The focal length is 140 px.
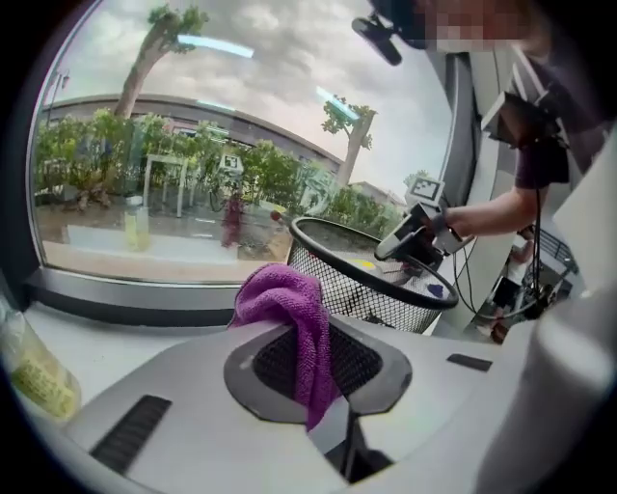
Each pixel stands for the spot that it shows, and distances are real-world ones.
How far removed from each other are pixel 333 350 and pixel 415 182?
0.321 metres

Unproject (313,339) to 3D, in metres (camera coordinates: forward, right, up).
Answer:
(0.082, 0.002, -0.059)

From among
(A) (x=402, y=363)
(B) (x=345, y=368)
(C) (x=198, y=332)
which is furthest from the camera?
(C) (x=198, y=332)

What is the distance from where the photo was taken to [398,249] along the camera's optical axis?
0.252 m

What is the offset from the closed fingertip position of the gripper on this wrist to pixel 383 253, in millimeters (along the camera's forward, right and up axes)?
(153, 131, 38)

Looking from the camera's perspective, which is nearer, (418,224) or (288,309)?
(288,309)

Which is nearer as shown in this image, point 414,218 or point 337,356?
point 337,356

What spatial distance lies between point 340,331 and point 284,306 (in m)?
0.036

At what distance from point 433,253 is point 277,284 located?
0.300m

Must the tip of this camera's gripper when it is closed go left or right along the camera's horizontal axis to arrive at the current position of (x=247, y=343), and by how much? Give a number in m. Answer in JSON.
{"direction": "left", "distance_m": 0.039}

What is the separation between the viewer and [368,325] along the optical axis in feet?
0.258

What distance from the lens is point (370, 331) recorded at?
72 millimetres

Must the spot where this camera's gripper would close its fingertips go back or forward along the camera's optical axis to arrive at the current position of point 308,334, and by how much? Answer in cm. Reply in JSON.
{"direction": "back", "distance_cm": 2.9}

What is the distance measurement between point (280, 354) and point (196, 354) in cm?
4.5

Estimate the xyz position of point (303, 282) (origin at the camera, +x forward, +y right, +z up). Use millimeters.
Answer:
(91, -5, -24)

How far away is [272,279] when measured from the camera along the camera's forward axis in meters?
0.094

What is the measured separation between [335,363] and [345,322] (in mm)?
30

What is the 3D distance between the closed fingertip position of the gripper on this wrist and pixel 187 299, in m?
0.282

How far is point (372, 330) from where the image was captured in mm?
73

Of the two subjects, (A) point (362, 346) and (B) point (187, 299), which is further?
(B) point (187, 299)

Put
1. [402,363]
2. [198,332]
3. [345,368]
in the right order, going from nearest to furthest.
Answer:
[402,363] → [345,368] → [198,332]

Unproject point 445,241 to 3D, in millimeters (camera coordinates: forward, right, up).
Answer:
(200, 235, 6)

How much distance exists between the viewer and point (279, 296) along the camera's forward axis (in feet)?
0.271

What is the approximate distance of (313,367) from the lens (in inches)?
3.12

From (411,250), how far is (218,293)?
1.361ft

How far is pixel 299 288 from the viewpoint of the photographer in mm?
89

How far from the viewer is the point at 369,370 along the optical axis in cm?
5.7
